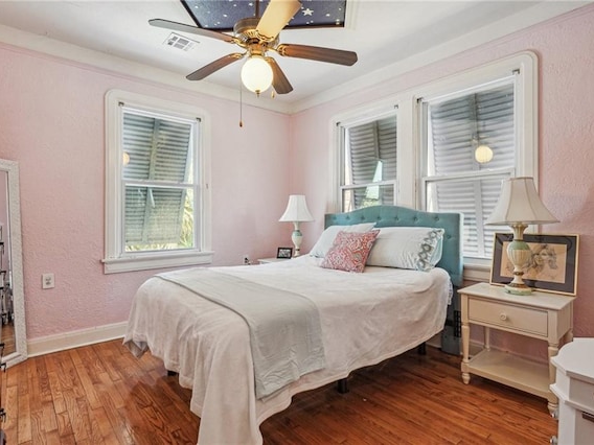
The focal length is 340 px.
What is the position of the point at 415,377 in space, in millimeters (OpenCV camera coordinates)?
(839, 1098, 2375)

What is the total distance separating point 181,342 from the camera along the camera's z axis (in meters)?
1.70

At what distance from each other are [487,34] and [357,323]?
8.03 feet

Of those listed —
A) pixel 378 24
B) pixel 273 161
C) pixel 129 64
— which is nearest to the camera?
pixel 378 24

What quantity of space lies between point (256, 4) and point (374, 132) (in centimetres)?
193

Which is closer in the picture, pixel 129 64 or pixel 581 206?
pixel 581 206

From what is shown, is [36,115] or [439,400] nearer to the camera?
[439,400]

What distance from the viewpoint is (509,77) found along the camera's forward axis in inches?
101

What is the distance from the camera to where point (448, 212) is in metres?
2.94

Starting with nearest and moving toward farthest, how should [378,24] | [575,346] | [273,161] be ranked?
[575,346] < [378,24] < [273,161]

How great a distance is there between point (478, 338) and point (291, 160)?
2992 mm

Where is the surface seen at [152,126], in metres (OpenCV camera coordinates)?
(-1.51, -1.00, 3.51)

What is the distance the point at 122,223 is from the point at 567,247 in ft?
11.9

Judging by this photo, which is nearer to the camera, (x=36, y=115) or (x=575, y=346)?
(x=575, y=346)

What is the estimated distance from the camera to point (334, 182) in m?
3.92

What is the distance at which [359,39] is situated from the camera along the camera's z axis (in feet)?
9.17

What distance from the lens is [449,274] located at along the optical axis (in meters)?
2.73

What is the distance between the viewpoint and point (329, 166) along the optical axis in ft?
13.0

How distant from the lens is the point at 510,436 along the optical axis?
1.72 meters

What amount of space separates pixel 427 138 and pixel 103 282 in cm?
331

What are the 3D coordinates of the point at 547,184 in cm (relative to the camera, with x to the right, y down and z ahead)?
(175, -27, 235)

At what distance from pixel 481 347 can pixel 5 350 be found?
3.64 meters

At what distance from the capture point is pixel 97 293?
310 cm
